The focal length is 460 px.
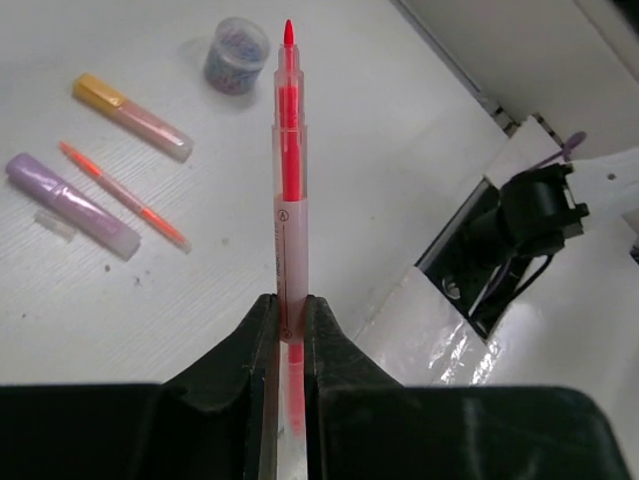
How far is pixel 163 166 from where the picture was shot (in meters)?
0.44

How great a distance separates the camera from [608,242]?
0.72 m

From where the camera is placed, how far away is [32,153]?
1.275 feet

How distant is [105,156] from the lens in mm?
417

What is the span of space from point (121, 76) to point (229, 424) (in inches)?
19.04

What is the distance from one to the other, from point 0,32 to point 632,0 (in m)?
0.48

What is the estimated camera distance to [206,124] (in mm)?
477

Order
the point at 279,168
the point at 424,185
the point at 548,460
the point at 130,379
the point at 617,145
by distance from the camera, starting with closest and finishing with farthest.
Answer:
the point at 548,460
the point at 279,168
the point at 130,379
the point at 424,185
the point at 617,145

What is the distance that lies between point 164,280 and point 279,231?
297 millimetres

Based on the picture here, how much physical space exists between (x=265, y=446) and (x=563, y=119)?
0.79 meters

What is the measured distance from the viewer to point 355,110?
0.58 metres

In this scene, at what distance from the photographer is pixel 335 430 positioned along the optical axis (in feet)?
0.11

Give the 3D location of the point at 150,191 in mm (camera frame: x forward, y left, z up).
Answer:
(424, 158, 45)

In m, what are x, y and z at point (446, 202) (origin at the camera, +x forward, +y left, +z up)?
(0.595, -0.165, 0.049)

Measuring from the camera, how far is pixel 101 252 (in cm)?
38.5

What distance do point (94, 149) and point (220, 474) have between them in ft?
1.39

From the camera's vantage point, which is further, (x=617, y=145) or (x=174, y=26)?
(x=617, y=145)

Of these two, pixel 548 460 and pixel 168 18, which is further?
pixel 168 18

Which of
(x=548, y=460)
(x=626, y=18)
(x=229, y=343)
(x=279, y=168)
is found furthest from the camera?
(x=626, y=18)

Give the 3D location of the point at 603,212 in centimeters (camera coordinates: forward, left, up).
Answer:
(43.9, -27.3, 2.6)

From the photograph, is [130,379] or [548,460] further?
[130,379]

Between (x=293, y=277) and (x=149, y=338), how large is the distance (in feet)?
0.93

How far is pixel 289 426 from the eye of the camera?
399 millimetres
